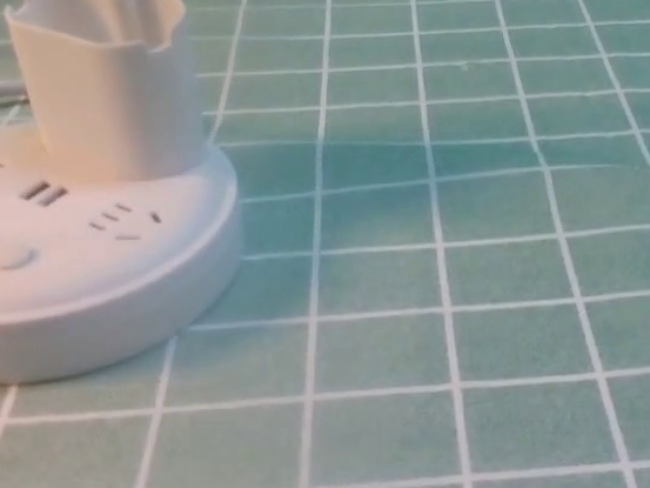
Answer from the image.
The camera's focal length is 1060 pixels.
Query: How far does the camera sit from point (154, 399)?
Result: About 0.36 m from the camera.
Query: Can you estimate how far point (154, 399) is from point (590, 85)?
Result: Around 0.26 m, point to point.
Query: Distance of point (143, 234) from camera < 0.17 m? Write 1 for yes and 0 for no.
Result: 0
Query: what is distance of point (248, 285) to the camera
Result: About 0.40 m.
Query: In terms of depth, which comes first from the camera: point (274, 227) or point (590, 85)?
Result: Point (274, 227) is closer to the camera.
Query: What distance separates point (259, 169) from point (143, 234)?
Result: I'd say 0.09 m.
